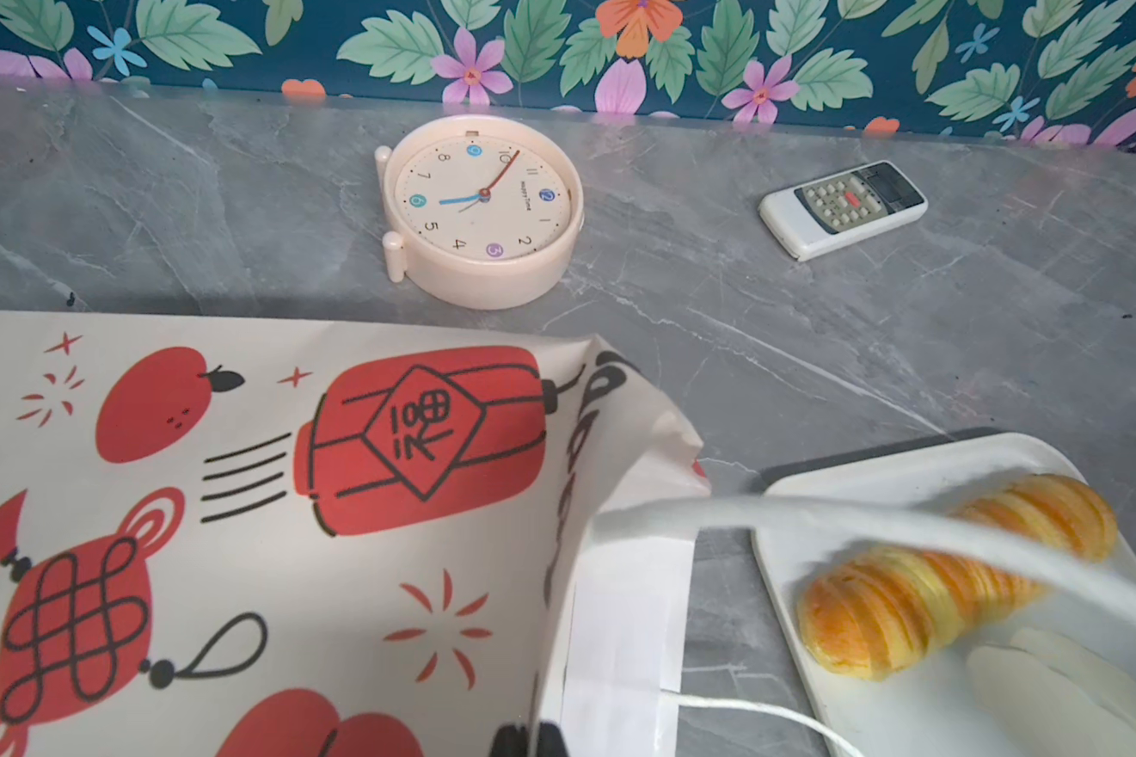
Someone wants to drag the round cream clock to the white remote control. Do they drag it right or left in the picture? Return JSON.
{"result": "right"}
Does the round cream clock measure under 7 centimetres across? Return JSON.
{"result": false}
